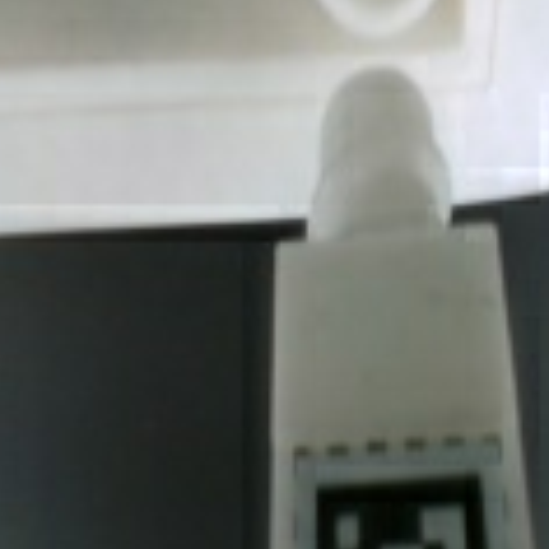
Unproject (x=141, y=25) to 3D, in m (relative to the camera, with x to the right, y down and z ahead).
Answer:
(-0.032, -0.034, 0.186)

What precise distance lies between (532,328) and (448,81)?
3.61 inches

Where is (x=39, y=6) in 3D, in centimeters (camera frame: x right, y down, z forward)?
(-5.7, -3.7, 19.2)

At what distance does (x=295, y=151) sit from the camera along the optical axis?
179 mm

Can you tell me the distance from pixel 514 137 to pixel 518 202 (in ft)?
0.16

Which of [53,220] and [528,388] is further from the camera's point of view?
[528,388]

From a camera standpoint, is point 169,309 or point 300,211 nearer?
point 300,211

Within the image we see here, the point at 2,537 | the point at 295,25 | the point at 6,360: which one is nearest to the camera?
the point at 295,25

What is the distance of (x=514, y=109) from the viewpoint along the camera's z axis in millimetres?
172

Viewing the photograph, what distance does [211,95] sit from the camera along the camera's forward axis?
17.5 centimetres

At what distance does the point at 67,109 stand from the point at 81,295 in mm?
72

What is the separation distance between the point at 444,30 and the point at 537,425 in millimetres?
126

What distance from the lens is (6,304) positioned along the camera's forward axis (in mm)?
249

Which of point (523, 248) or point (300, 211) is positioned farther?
point (523, 248)

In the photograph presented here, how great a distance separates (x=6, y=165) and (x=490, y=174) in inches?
4.64

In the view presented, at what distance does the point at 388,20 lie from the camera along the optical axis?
6.42 inches

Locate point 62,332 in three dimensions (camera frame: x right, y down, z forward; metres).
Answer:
(-0.070, 0.011, 0.254)

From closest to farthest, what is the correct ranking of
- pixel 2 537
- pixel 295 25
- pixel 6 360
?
pixel 295 25, pixel 6 360, pixel 2 537

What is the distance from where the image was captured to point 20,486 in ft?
0.94

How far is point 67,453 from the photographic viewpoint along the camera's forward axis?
27.8 cm

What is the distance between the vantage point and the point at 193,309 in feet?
0.81

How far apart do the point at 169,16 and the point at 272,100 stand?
0.03 metres

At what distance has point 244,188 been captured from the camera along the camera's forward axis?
18.3cm
